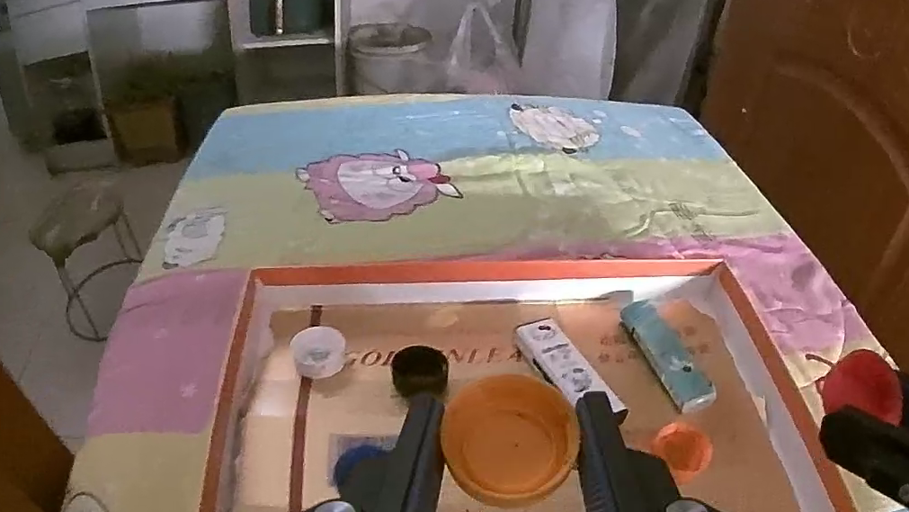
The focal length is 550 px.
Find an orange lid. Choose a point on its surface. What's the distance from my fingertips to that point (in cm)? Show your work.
Where the fingertips would meet: pixel (511, 409), depth: about 13.1 cm
Orange lid: pixel (511, 439), depth: about 11.2 cm
Forward = object depth - fingertip depth = 11.2 - 13.1 = -1.9 cm
Right of the fingertips: about 0.0 cm
Down from the fingertips: about 0.2 cm
Total distance = sqrt(forward^2 + right^2 + down^2) = sqrt((-1.9)^2 + 0.0^2 + 0.2^2) = 1.9 cm
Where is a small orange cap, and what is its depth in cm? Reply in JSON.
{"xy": [681, 445], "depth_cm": 25.7}
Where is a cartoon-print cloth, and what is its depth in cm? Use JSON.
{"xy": [484, 187], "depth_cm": 44.2}
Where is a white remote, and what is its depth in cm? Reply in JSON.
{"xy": [569, 364], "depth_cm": 29.0}
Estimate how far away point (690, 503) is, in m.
0.077
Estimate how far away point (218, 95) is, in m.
1.532
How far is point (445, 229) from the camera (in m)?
0.396
